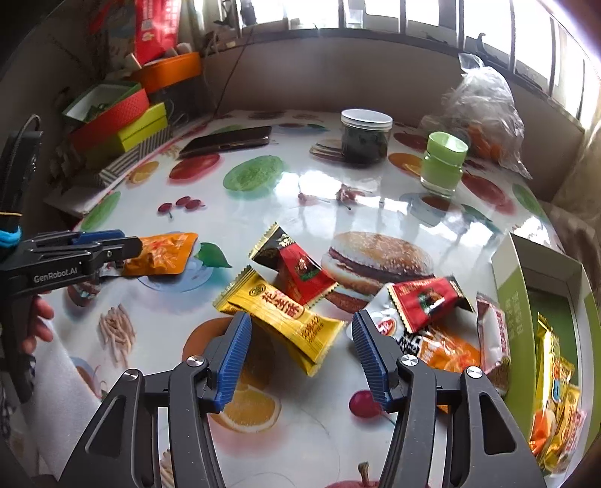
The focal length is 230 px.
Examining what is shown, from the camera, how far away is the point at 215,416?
0.108m

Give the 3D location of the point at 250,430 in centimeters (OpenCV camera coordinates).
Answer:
(-2.9, 10.1, 10.3)

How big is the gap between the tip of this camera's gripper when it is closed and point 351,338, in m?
0.034

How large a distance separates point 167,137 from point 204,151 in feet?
0.746

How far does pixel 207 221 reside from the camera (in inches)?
8.69

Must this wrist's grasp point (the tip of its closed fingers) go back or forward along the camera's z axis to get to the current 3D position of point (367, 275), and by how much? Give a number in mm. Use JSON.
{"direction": "forward", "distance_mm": 39}

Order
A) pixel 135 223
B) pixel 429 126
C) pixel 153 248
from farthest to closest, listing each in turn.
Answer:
pixel 429 126 → pixel 135 223 → pixel 153 248

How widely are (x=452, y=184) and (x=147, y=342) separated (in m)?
0.342

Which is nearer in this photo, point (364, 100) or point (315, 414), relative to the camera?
point (315, 414)

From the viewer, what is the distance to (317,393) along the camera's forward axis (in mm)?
117

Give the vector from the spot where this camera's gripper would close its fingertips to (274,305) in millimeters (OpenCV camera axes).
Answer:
(-16, -7, 4)

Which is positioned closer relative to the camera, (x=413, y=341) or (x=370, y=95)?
(x=413, y=341)

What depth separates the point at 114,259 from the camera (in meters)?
0.142

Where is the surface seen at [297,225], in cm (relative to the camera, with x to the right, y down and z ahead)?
(-0.2, -2.8, 20.8)

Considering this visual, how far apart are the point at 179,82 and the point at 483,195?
70.4cm

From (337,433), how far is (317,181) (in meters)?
0.241

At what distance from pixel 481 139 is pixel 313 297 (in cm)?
43.1

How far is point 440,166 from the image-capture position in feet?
0.701

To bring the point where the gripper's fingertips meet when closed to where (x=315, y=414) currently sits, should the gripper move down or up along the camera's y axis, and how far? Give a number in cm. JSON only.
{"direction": "down", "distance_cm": 5.4}

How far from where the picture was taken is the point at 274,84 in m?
0.461

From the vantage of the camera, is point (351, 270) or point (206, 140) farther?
point (206, 140)

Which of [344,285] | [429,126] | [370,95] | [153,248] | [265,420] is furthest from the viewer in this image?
[370,95]

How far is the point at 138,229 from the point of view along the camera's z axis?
0.734ft

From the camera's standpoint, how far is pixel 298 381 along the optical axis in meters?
0.122

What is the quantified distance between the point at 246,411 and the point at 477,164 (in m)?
0.471

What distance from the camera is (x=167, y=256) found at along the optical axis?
183mm

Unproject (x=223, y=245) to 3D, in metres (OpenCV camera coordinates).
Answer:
(-0.067, -0.009, 0.197)
